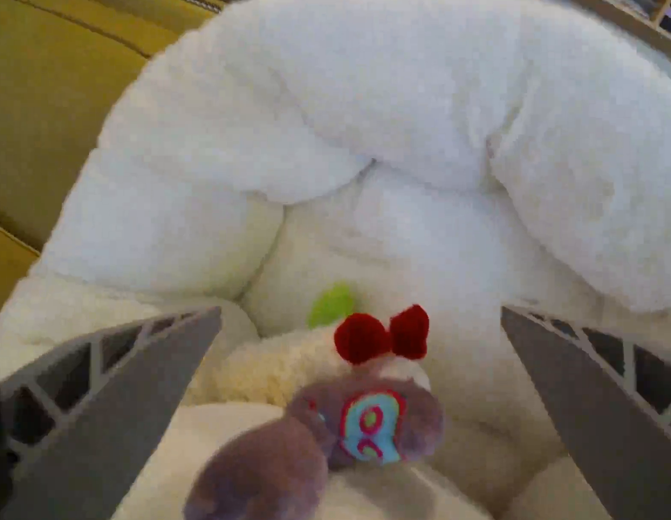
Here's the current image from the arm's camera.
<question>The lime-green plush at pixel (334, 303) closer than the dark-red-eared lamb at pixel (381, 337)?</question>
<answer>No</answer>
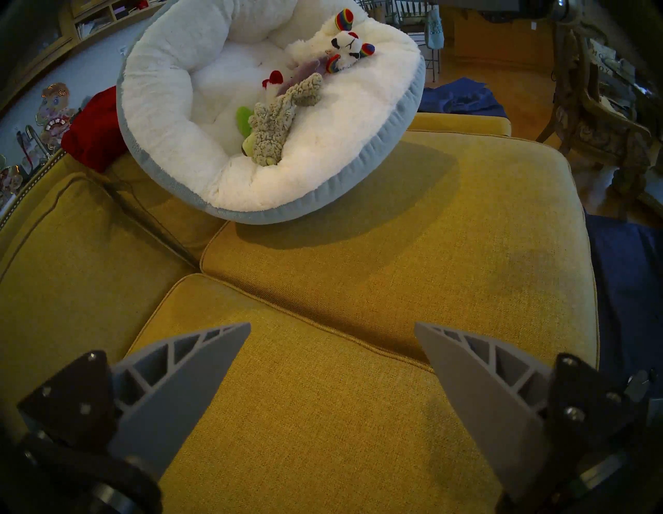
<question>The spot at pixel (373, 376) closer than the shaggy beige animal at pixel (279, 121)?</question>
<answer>Yes</answer>
